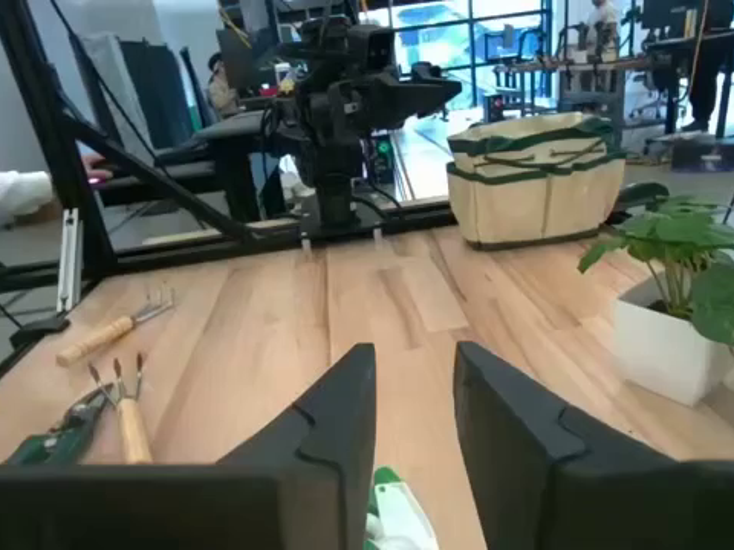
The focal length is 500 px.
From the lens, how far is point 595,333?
0.43 metres

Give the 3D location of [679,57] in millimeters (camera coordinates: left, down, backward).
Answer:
(-2571, -1790, -4021)

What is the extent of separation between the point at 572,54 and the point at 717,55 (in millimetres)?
1108

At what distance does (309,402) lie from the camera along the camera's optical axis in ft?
0.24

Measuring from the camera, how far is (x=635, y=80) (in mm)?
4325

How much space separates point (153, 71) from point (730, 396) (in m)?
5.27

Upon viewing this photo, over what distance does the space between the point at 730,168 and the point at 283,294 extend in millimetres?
4498

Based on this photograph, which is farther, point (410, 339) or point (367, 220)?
point (367, 220)

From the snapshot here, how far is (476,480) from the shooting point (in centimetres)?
8.9

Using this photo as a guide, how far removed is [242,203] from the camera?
1.23 meters

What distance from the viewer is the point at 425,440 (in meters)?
0.34

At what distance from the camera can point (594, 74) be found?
4.39 meters

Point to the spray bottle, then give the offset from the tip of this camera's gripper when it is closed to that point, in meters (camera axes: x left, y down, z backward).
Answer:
(398, 512), offset (-0.005, 0.110, -0.158)

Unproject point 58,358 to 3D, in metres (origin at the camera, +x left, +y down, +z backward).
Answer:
(0.300, 0.081, -0.482)

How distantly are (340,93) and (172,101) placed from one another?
4864 mm

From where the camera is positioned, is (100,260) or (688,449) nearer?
(688,449)

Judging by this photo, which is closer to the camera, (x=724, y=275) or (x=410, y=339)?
(x=724, y=275)

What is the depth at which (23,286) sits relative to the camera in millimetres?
742
